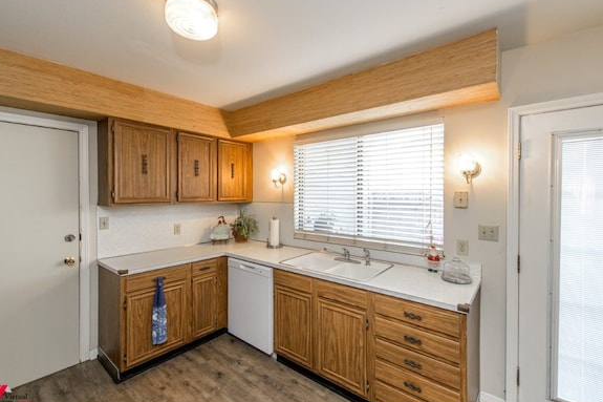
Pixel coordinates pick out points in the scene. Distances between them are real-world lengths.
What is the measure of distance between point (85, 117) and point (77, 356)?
7.03 feet

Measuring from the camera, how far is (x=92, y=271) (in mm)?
2550

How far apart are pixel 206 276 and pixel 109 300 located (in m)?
0.81

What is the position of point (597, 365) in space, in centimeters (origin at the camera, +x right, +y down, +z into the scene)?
(181, 101, 168)

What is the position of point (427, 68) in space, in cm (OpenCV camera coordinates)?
(84, -88, 182)

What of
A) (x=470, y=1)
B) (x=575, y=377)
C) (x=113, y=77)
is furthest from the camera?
(x=113, y=77)

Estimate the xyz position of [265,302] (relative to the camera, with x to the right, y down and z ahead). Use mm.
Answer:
(-333, 950, 2567)

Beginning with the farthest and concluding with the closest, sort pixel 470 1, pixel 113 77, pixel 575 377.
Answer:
pixel 113 77 > pixel 575 377 > pixel 470 1

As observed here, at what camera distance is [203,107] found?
2992 mm

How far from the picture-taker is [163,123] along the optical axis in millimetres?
2642

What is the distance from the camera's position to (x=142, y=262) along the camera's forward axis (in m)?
2.48

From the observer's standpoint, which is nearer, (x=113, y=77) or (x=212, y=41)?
(x=212, y=41)

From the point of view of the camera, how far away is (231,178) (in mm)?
3369

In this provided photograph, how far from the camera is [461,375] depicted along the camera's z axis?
5.16ft

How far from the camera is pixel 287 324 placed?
2.44 meters

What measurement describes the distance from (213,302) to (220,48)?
2342mm

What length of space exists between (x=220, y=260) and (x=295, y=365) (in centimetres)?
124

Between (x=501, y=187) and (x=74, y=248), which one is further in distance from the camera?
(x=74, y=248)

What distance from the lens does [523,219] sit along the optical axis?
1.87m

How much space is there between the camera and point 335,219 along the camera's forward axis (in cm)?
291

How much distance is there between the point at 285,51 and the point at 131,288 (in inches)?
87.3

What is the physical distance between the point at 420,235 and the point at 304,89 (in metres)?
1.66
